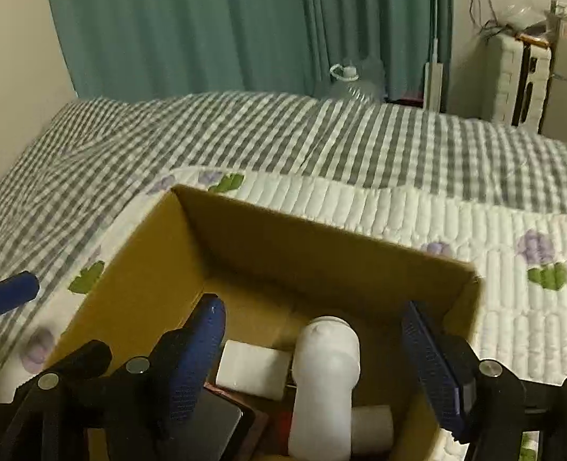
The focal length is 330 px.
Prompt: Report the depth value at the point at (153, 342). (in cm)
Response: 25.9 cm

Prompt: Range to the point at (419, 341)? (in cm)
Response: 9.3 cm

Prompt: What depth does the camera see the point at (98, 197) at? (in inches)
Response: 15.8 in

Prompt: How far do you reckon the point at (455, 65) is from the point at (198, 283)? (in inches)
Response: 78.3 in

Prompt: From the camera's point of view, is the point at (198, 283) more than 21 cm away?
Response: yes

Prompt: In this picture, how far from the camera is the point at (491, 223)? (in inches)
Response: 11.2 in

